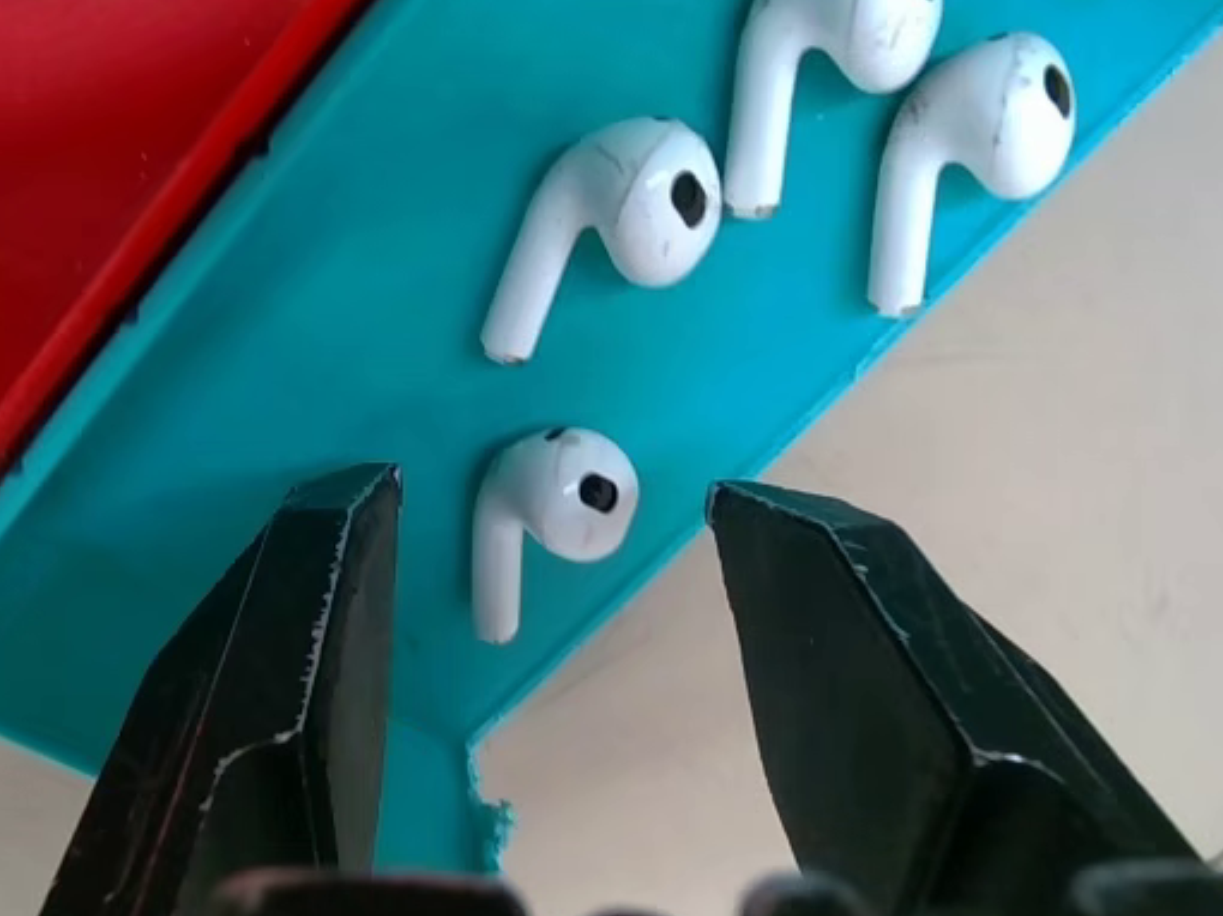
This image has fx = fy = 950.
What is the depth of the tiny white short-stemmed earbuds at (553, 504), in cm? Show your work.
Actual size ≈ 2.3 cm
Edge pixels: (470, 575), (620, 448)
Size in pixels = √((620 - 470)² + (575 - 448)²) = 197 px
Depth = focal length · actual size / size in pixels = 950 · 2.3 / 197 = 11.1 cm
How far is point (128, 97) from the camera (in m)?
0.09
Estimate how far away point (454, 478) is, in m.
0.11
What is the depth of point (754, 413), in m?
0.11
